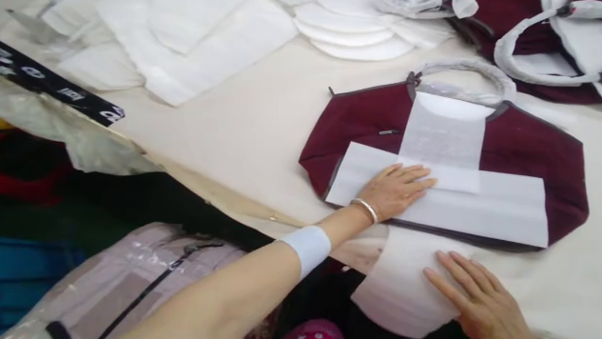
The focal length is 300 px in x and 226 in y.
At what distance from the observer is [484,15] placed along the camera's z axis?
22.53 inches

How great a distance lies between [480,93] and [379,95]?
0.227 m

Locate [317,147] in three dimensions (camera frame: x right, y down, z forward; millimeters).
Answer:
(32, -54, 529)

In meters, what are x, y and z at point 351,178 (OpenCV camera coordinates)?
(0.088, 0.018, 0.501)

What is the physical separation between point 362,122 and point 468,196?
10.18 inches

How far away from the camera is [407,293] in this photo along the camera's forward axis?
0.426m

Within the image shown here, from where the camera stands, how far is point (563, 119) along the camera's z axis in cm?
52.8

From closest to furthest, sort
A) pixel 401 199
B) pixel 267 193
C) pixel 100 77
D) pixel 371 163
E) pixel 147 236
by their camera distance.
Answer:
pixel 401 199
pixel 371 163
pixel 267 193
pixel 100 77
pixel 147 236

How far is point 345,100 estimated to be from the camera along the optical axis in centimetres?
58.3

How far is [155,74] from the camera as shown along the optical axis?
0.658 meters

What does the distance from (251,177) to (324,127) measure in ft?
0.596

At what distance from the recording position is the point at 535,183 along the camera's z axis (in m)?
0.438

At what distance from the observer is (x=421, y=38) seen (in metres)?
0.647

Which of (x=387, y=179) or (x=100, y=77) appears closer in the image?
(x=387, y=179)

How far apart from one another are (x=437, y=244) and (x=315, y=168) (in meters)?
0.246

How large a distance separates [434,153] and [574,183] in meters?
0.241

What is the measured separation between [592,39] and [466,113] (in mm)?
364

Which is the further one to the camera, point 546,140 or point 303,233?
point 546,140

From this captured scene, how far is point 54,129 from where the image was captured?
0.865 metres

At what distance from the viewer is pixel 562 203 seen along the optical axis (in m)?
0.414

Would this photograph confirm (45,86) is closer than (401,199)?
No

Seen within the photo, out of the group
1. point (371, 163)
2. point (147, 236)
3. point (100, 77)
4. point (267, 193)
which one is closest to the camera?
point (371, 163)

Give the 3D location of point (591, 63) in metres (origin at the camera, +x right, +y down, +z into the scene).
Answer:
(0.606, -0.288, 0.486)
